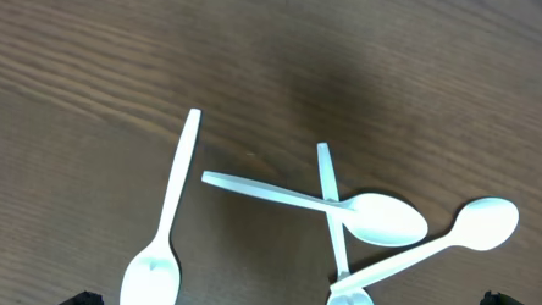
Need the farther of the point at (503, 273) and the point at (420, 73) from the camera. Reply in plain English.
The point at (420, 73) is the farther one.

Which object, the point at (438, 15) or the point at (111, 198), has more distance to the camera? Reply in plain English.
The point at (438, 15) is the farther one.

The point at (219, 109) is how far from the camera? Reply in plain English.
Somewhere near 318 millimeters.

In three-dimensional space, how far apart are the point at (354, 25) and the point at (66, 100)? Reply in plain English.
Looks like 246 millimeters.

